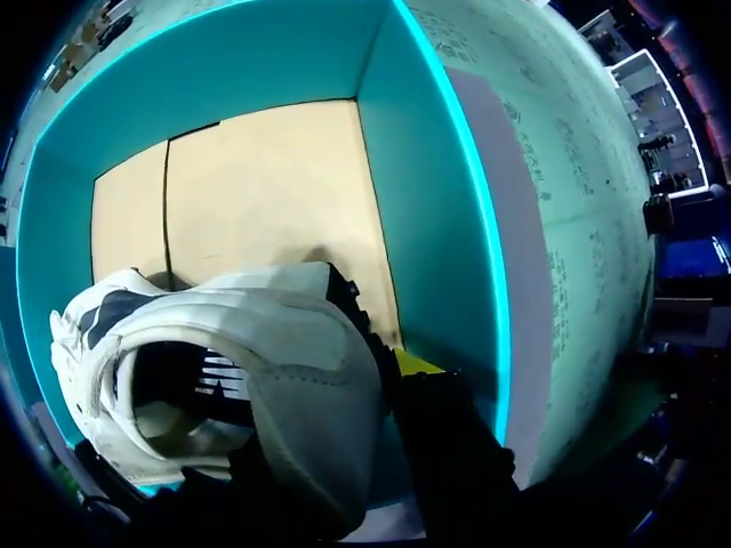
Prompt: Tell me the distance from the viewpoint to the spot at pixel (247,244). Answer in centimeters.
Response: 19.0

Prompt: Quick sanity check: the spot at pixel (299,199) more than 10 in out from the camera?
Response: no

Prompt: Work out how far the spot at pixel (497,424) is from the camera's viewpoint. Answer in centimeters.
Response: 8.6

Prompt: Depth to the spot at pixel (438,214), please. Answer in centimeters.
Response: 12.0

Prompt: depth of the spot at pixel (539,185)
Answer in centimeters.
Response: 128.6

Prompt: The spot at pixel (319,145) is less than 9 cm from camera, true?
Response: no

